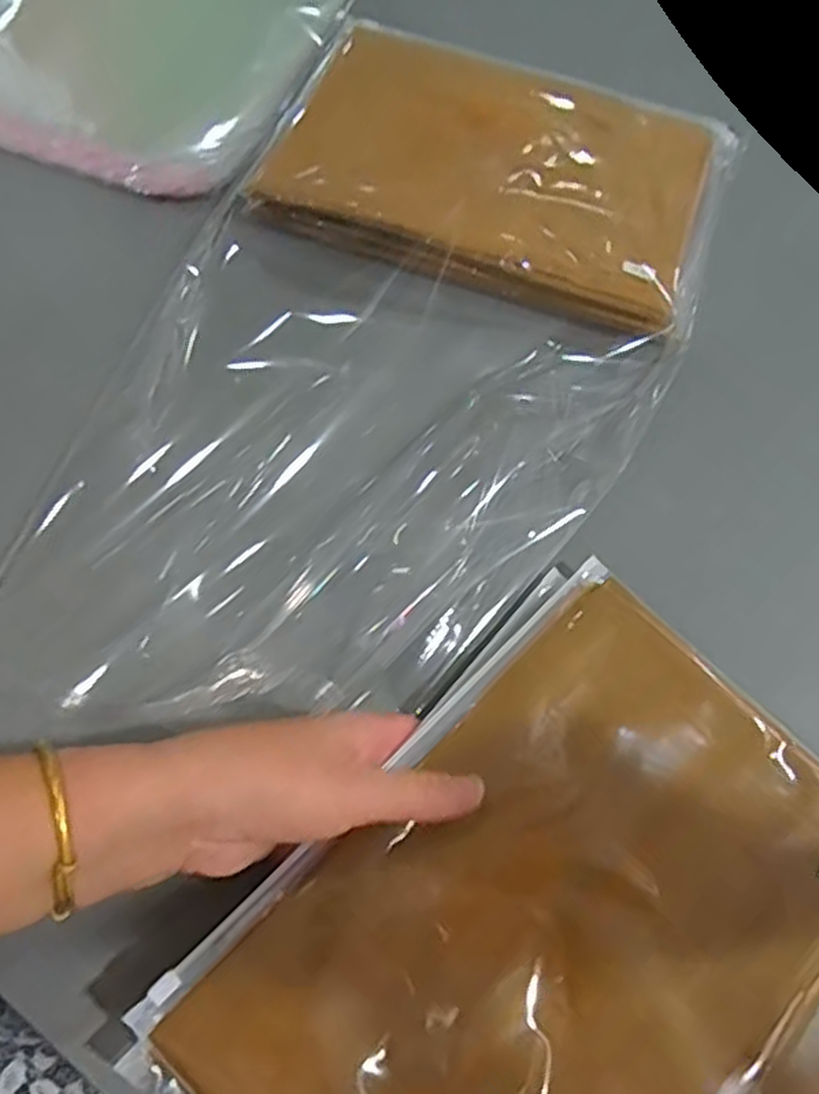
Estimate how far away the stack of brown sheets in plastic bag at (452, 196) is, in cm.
54.5
